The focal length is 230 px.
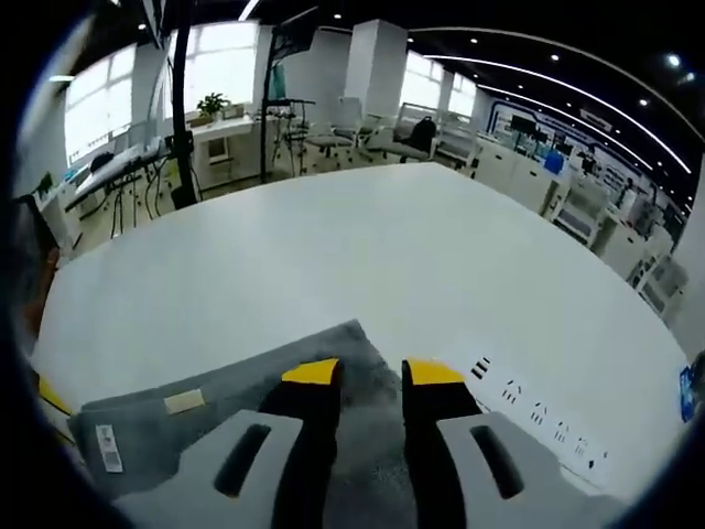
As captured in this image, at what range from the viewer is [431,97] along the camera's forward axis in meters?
4.575

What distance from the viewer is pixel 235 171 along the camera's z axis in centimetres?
230.2

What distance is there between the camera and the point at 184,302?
0.196 meters

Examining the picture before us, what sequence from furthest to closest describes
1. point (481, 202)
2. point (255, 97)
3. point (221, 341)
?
point (255, 97) > point (481, 202) > point (221, 341)

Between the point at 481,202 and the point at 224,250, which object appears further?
the point at 481,202

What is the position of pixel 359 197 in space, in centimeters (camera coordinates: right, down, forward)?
(-1.0, -11.4, 44.1)

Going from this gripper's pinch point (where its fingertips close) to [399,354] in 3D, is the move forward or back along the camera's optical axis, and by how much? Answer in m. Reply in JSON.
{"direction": "forward", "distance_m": 0.066}

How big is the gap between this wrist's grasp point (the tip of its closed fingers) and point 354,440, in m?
0.078

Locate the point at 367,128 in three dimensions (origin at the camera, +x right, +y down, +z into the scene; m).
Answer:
(0.033, -1.836, 2.968)

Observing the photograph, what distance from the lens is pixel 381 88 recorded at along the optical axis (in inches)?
127.39

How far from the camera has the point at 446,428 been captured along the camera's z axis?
0.056 metres

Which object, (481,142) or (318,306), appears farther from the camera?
(481,142)

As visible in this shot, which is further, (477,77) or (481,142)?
(477,77)

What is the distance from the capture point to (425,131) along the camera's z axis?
6.859 ft

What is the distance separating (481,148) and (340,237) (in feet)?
7.777

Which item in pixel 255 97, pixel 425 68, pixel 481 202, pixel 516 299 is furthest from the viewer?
pixel 425 68

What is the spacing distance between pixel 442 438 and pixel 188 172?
72.3 centimetres

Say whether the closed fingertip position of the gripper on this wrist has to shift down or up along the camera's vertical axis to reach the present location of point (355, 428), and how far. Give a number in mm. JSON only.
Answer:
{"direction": "down", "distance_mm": 70}

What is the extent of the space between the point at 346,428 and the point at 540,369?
210 mm

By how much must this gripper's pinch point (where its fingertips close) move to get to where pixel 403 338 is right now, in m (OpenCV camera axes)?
(0.025, 0.021, 0.080)

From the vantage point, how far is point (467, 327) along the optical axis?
0.223 meters

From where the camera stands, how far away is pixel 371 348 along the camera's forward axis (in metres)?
0.196

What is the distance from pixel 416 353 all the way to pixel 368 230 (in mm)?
202

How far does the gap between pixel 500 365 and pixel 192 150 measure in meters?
0.771

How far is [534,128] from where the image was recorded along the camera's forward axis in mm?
3434

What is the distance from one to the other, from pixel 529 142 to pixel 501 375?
5.914m

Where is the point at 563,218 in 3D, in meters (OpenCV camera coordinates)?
(1.802, -0.347, 1.522)
